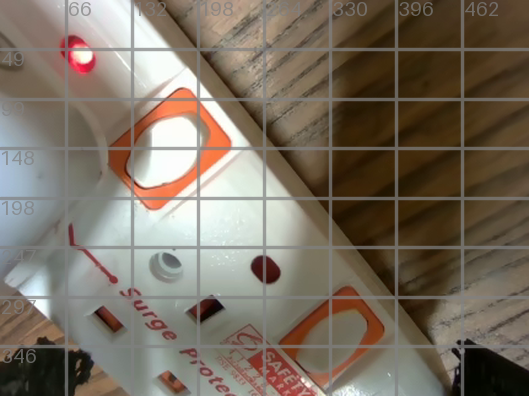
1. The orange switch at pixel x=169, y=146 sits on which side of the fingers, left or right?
Left, as far as I can tell.
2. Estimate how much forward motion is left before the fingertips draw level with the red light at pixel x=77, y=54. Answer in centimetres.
The red light at pixel x=77, y=54: 0.6 cm.
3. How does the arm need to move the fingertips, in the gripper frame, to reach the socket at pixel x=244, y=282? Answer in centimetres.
You'd move 0.4 cm left, 2.4 cm up and 0.1 cm back.
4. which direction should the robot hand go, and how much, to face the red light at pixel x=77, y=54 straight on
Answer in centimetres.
3.4 cm left and 6.8 cm up.
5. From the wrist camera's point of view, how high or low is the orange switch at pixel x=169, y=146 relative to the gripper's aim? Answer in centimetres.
It's 5.2 cm up.
